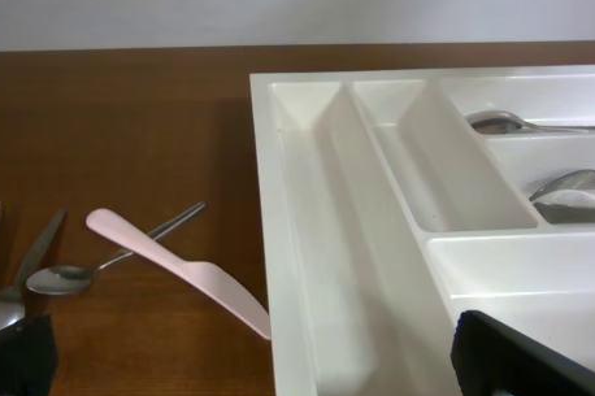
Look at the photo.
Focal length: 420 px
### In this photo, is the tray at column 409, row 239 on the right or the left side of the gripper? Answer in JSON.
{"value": "right"}

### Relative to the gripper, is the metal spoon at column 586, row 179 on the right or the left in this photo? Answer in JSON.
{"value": "right"}

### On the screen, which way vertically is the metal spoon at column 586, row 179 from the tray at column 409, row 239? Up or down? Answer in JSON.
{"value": "up"}

